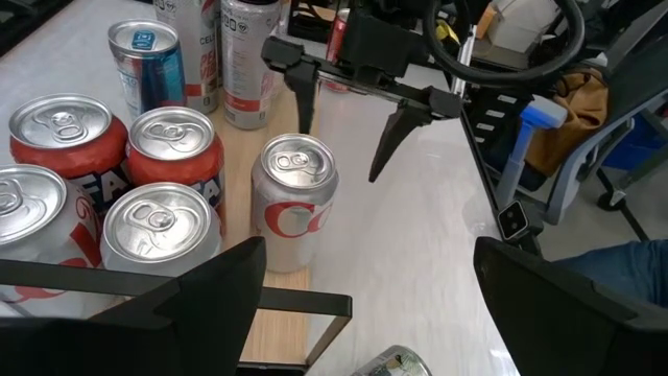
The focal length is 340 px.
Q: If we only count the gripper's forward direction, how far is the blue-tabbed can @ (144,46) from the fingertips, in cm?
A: 19.2 centimeters.
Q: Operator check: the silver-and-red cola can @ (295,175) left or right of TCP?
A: Left.
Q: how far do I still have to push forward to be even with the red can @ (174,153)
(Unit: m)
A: 0.121 meters.
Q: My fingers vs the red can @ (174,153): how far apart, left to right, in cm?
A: 11.8 centimeters to the left.
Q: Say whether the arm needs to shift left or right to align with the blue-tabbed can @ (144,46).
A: Left.
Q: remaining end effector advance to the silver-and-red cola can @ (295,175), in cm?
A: 12.7 centimeters.
